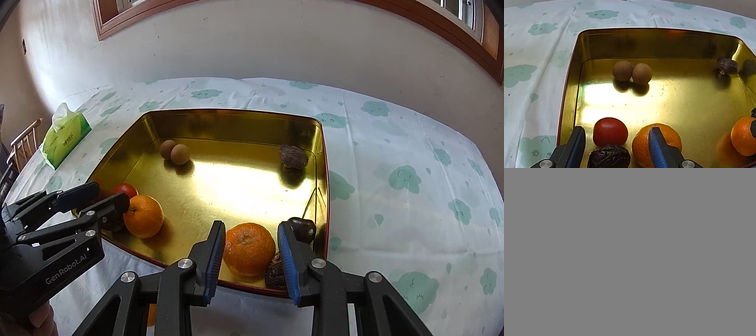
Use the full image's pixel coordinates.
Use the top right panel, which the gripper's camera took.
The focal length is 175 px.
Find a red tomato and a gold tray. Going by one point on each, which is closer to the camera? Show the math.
Red tomato: pixel (610, 131), depth ≈ 14.2 cm
Gold tray: pixel (672, 44), depth ≈ 22.6 cm
Compare the depths: 14.2 < 22.6
Closer: red tomato
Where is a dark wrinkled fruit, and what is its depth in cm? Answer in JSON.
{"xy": [727, 65], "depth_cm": 20.3}
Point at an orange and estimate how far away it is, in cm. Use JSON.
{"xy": [644, 149], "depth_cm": 12.8}
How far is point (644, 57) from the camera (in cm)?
24.2
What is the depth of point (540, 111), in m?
0.184
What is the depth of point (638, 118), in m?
0.181
